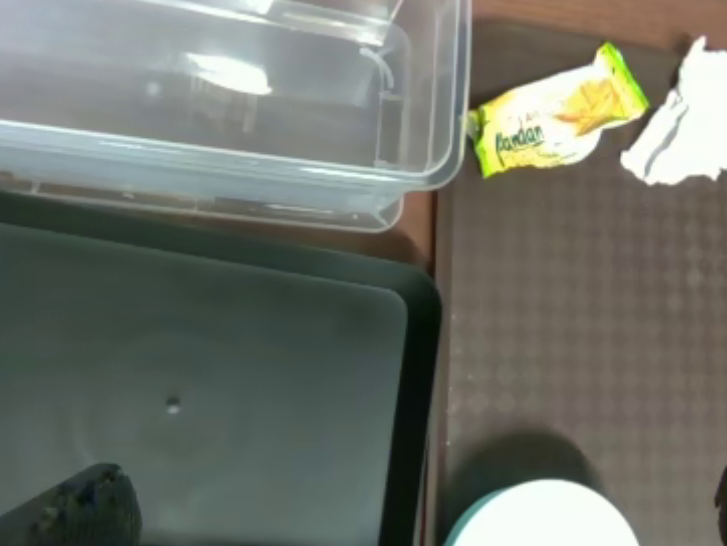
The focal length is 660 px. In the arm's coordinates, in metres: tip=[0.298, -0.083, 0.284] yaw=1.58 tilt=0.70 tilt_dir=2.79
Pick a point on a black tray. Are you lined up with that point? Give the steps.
Black tray: at (87, 336)
Spot straight below the gripper: (273, 418)
Gap right in the picture ≈ -0.101 m
Gap up in the picture ≈ 0.043 m
Picture right, in the arm's axes = (cos(yaw), sin(yaw)) = (cos(1.58), sin(1.58)) = (-0.009, 1.000)
Picture up, in the arm's axes = (-sin(yaw), cos(yaw)) = (-1.000, -0.009)
Move = gap right * picture right + gap up * picture up = -0.101 * (-0.009, 1.000) + 0.043 * (-1.000, -0.009) = (-0.042, -0.101) m
Target = tip + move = (0.298, -0.083) + (-0.042, -0.101) = (0.256, -0.184) m
Length of the move = sqrt((-0.042)^2 + (-0.101)^2) = 0.109 m
Lined up (within 0.02 m)? 0.109 >= 0.02, so no
